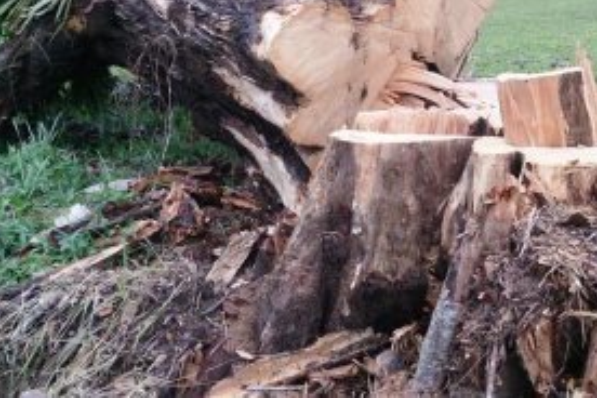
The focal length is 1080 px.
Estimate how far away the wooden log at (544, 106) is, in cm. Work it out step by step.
Edges: (499, 105), (586, 106)
Physical size ≈ 22.8 cm
Apparent size = √((586 − 499)² + (106 − 105)²) = 87 px
Distance = focal length × physical size / apparent size = 1080 × 22.8 / 87 = 283.0 cm
